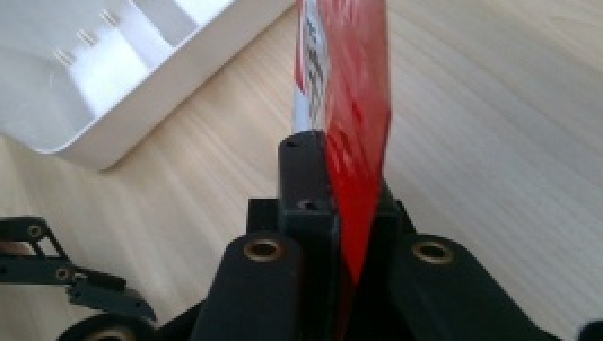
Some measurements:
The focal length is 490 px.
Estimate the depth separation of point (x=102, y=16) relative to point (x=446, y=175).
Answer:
12.4 cm
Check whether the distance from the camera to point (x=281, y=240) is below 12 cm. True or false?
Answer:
true
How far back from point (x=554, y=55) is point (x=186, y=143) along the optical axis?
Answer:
5.6 cm
